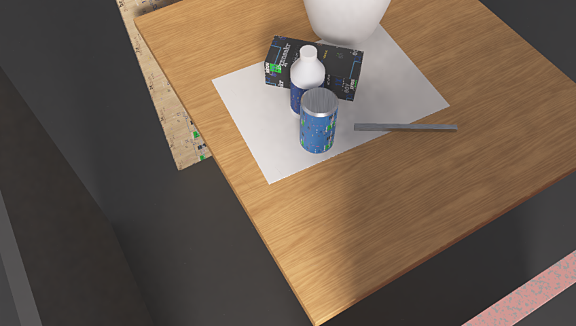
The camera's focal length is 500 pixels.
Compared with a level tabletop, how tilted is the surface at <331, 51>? 0°
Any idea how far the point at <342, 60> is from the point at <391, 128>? 16.5 centimetres
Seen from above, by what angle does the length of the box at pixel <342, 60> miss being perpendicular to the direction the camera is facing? 15°
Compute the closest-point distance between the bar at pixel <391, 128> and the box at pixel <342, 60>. 6.2 centimetres
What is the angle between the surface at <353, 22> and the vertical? 11°
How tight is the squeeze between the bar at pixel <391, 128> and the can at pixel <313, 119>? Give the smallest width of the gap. 4.5 centimetres
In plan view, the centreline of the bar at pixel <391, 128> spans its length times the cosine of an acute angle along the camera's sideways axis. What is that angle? 1°
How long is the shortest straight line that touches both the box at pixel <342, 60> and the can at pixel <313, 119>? 8.0 centimetres
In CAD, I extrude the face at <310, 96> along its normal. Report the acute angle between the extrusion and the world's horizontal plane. 90°
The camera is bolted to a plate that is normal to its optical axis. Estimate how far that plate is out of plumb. 58°
